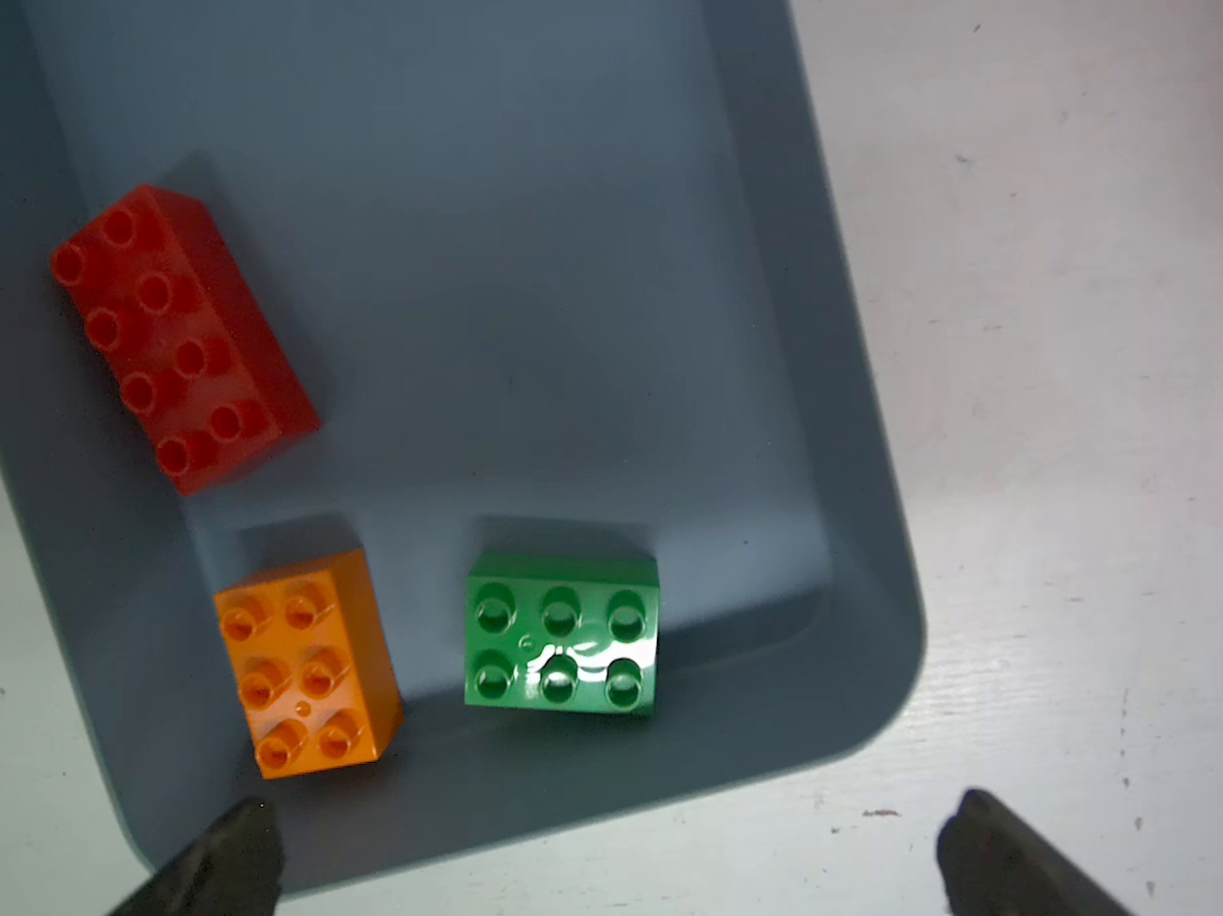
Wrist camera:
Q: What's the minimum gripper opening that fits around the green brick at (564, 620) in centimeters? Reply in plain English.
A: 4.6 cm or so.
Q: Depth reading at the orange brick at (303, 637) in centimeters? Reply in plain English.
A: I'd say 17.0 cm.
